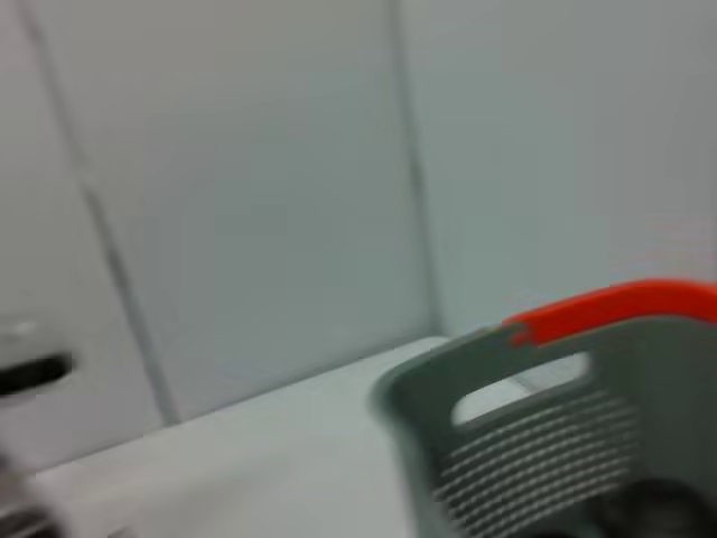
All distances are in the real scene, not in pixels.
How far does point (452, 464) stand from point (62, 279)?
417 mm

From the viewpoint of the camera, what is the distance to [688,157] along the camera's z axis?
45.8 centimetres

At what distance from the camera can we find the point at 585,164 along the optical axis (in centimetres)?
54.2

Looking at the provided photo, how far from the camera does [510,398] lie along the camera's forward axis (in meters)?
0.678

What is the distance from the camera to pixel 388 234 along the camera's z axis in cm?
78.6

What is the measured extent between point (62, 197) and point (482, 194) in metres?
0.397

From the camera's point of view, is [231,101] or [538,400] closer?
[538,400]

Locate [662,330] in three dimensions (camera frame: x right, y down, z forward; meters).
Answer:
(0.205, 0.040, 0.473)

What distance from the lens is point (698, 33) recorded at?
16.68 inches

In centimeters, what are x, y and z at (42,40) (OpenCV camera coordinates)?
(-27.3, -19.6, 57.9)

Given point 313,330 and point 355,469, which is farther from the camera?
point 313,330

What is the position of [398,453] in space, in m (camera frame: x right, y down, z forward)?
(0.016, 0.091, 0.341)

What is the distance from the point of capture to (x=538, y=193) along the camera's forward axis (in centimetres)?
60.3

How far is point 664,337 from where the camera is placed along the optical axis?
0.473m

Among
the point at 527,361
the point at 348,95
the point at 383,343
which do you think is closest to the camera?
the point at 527,361

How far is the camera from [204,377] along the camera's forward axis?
74.9 cm

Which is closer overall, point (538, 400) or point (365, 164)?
point (538, 400)

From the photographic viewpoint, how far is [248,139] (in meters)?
0.681

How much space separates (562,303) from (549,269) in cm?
17.1

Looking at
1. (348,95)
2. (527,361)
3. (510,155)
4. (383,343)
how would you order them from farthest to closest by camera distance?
(383,343), (348,95), (510,155), (527,361)

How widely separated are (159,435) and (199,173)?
28.2cm

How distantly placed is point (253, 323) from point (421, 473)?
1.419 ft

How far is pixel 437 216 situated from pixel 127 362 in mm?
368
